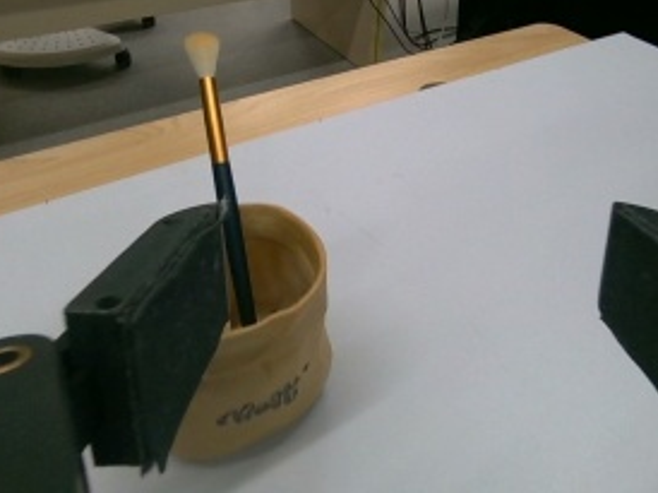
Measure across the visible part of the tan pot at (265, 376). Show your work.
Actual size ≈ 9.6 cm
Edges: (239, 450), (304, 223)
Size in the image = √((304 − 239)² + (450 − 223)²) = 236 px
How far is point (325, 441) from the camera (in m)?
0.224
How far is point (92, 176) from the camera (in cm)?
38.4
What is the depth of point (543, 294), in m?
0.292
